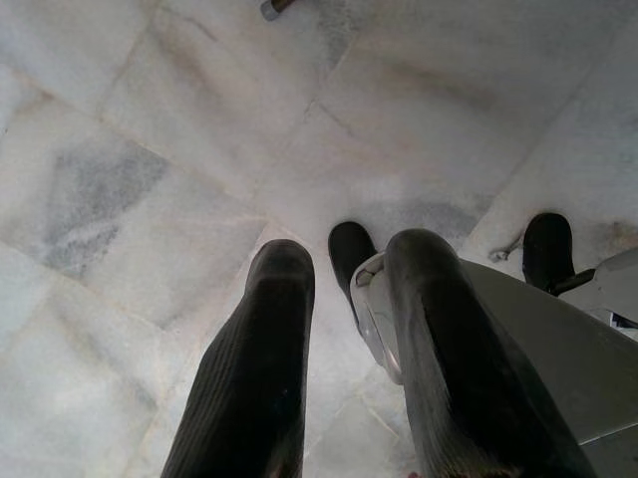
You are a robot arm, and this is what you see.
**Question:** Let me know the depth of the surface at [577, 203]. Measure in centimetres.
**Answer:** The camera is 64.4 centimetres from the surface at [577, 203].

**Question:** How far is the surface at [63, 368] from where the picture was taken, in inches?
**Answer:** Roughly 27.0 inches from the viewpoint.

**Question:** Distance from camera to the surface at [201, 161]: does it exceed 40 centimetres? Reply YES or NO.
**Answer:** YES

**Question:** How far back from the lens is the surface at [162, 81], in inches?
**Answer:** Roughly 25.4 inches.

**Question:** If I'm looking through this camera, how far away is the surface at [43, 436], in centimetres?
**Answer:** Approximately 69.8 centimetres.

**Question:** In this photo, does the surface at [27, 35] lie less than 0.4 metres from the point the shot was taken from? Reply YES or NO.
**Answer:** NO

